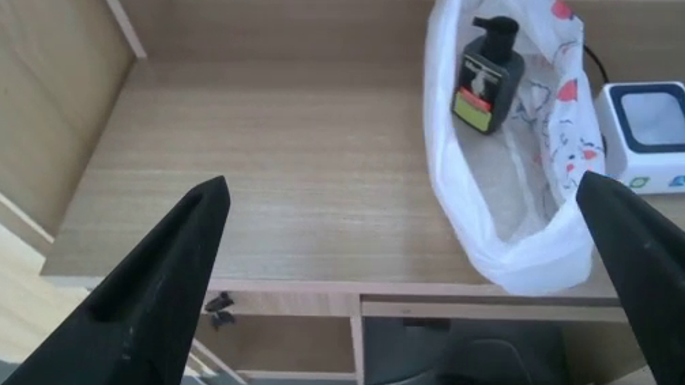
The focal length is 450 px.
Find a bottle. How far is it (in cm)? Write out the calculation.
Location: (493, 65)
Edges: (479, 131), (502, 16)
Apparent size = √((502 - 479)² + (131 - 16)²) = 117 px
Real size ≈ 12.9 cm
Depth = focal length × real size / apparent size = 450 × 12.9 / 117 = 49.6 cm
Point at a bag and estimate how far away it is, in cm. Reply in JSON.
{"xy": [505, 174], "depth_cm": 49.6}
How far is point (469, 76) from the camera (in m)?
0.483
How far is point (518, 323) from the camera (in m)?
1.107
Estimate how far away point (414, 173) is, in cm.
49.7
